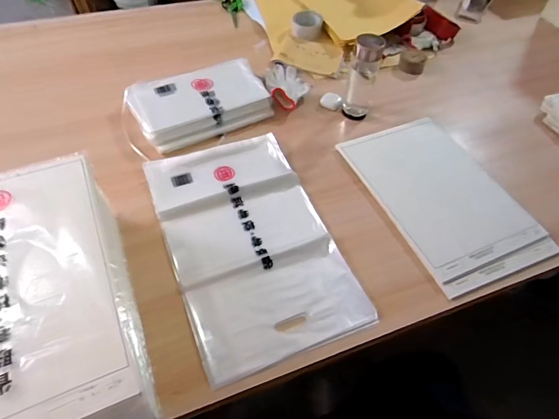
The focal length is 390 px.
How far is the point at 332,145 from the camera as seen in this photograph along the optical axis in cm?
87.6

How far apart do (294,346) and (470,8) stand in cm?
124.8

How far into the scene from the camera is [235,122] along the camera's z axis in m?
0.895

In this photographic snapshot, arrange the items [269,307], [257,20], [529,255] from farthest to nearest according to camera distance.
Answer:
[257,20] → [529,255] → [269,307]

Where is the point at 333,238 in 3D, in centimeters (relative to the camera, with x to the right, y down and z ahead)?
(10.1, 5.4, 72.1)

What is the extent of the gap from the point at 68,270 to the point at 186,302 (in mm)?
206

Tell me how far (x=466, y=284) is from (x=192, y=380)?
0.476 metres

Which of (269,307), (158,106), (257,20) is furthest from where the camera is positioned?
(257,20)

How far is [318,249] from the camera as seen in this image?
0.703 meters

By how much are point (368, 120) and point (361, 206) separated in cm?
28.0

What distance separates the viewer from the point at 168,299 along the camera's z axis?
64.0 cm

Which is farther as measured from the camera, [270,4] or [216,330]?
[270,4]

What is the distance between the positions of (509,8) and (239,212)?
1299 millimetres

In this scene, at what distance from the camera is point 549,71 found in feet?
4.341

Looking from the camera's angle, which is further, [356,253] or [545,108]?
[545,108]

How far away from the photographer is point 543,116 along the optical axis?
0.923m

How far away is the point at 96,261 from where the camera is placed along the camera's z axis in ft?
1.591

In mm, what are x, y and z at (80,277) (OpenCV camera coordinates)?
(-242, 83, 474)

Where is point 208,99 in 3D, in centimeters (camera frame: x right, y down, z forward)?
(-16.1, -25.0, 88.5)

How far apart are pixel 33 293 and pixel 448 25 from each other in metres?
1.209

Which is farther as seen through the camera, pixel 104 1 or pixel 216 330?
pixel 104 1

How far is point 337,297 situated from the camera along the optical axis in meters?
0.651

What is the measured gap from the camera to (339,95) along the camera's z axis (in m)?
0.993
